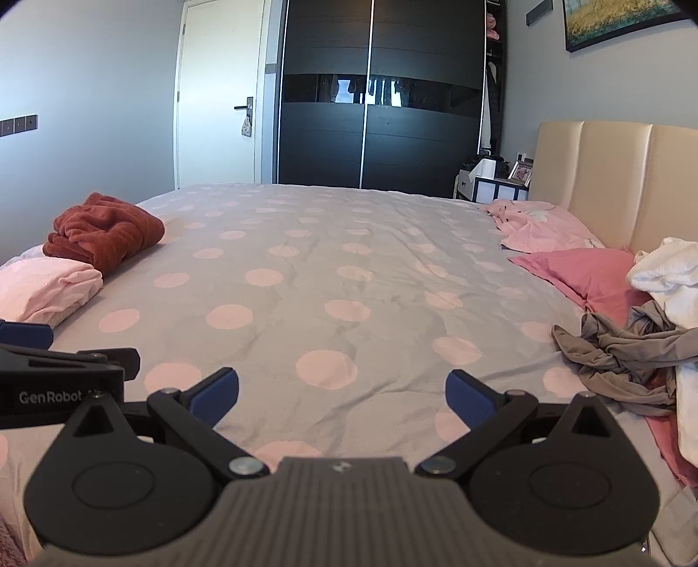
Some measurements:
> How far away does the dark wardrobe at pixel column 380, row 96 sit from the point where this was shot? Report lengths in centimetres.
Approx. 218.2 centimetres
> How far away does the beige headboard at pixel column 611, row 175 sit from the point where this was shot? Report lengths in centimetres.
Approx. 82.8 centimetres
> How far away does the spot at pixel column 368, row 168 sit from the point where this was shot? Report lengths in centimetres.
Approx. 242.5 centimetres
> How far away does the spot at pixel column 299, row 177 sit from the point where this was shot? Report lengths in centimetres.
Approx. 252.1 centimetres
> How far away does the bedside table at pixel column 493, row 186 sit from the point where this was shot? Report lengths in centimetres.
Approx. 164.6 centimetres
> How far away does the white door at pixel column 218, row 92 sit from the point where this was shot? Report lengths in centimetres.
Approx. 222.1 centimetres
